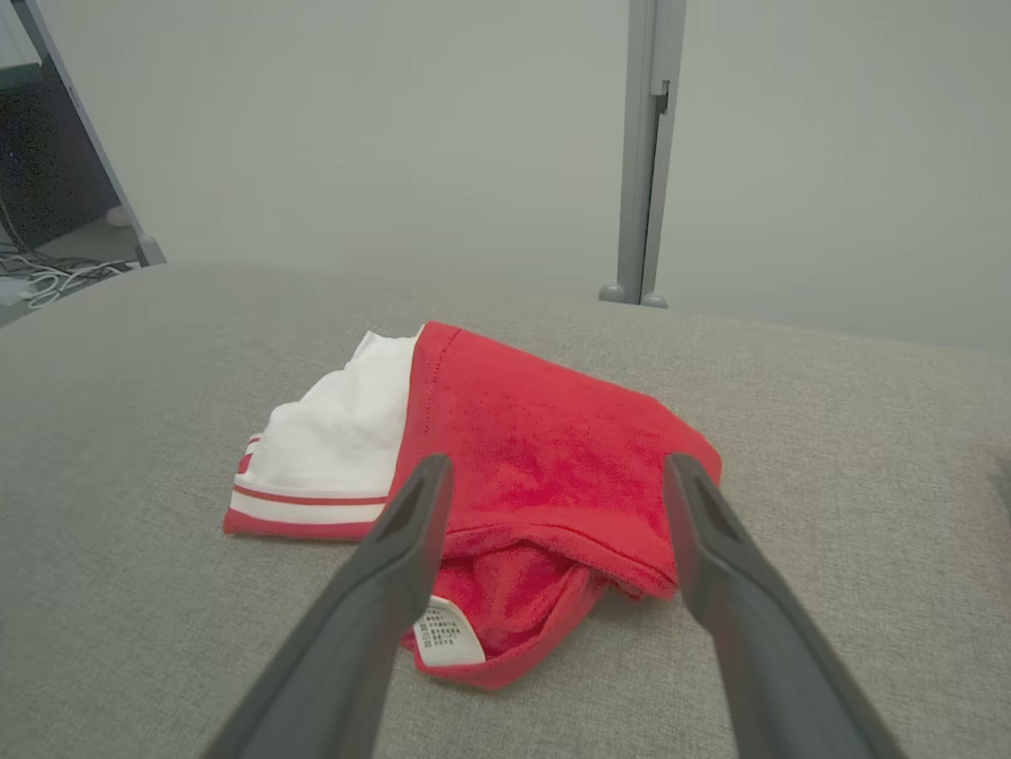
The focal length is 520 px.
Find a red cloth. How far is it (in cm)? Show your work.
Location: (554, 439)
Opposite edges: (470, 683), (581, 373)
Size in the image = sqrt((581 - 470)^2 + (683 - 373)^2) = 329 px
Actual size ≈ 13.8 cm
Distance = focal length * actual size / size in the image = 520 * 13.8 / 329 = 21.8 cm
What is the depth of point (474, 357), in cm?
25.2
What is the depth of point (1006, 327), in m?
0.611
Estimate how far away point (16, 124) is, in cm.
156.7
